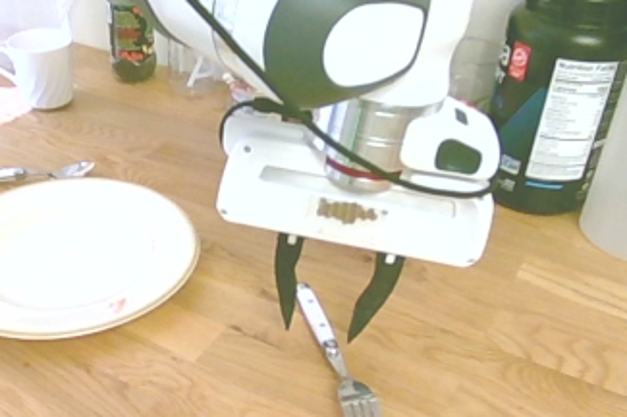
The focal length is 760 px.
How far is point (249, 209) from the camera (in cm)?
56.2
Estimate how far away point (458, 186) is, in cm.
51.1
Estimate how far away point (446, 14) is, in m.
0.441
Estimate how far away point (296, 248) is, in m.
0.582
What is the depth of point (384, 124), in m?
0.479
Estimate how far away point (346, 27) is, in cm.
38.7
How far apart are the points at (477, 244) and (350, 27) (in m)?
0.216
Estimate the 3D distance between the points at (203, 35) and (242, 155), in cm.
11.9
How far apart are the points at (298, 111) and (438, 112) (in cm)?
9.5
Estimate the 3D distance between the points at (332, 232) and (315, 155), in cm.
6.3
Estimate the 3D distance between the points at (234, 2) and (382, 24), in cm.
7.9
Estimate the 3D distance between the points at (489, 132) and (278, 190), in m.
0.149
